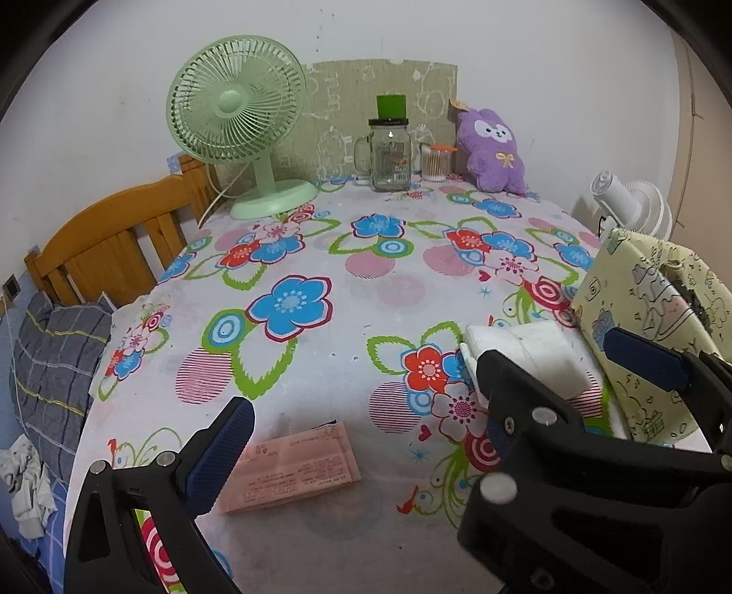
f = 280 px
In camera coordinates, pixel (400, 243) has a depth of 33.0 cm.
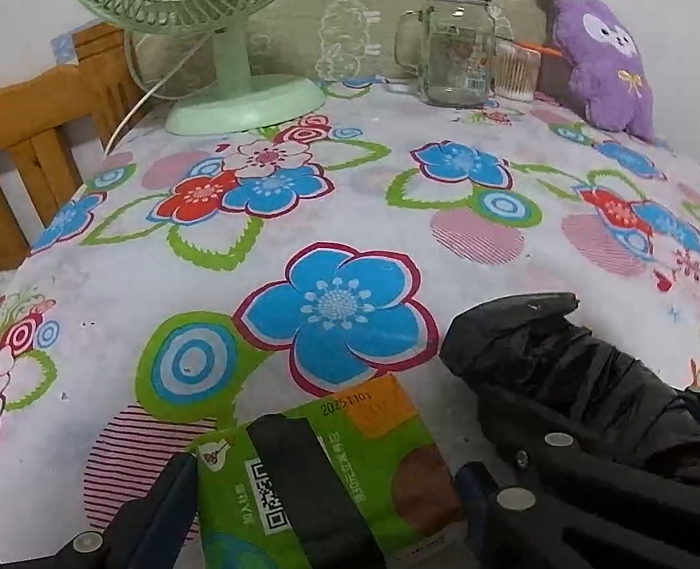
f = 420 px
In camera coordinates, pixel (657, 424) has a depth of 7.9 cm.
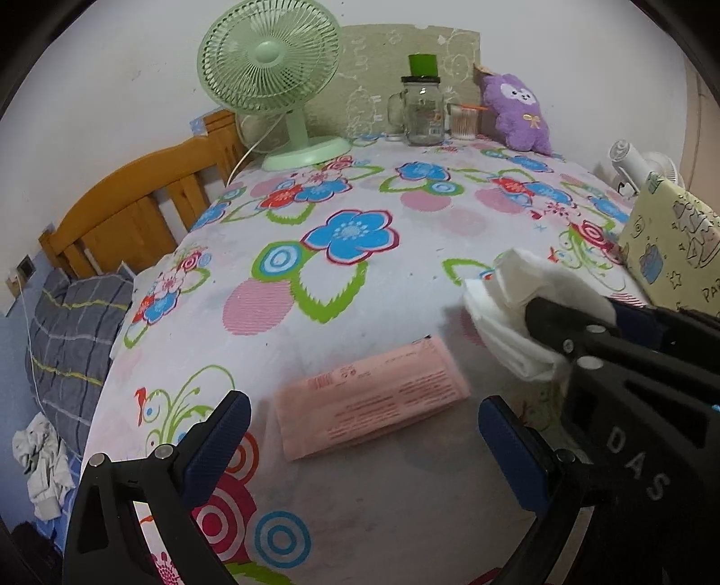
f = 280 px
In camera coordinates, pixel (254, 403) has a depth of 13.8 cm.
